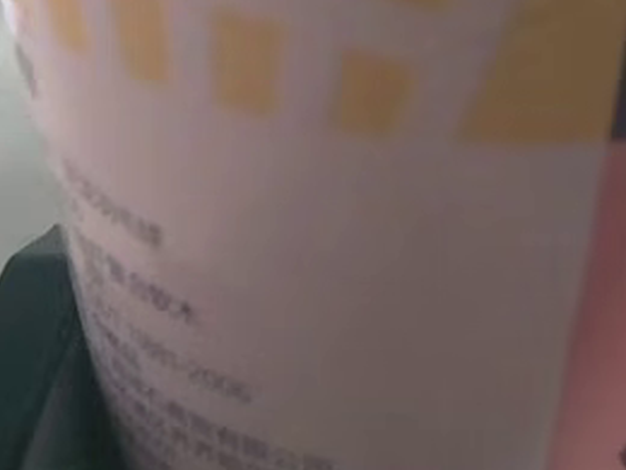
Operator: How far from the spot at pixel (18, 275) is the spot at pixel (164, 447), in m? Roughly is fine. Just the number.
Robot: 0.02
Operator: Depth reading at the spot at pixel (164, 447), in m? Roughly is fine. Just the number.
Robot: 0.06
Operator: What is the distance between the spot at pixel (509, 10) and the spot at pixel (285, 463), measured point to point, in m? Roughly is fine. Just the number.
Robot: 0.03
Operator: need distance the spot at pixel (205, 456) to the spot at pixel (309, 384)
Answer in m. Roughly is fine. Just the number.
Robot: 0.01
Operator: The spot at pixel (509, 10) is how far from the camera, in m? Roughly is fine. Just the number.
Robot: 0.04
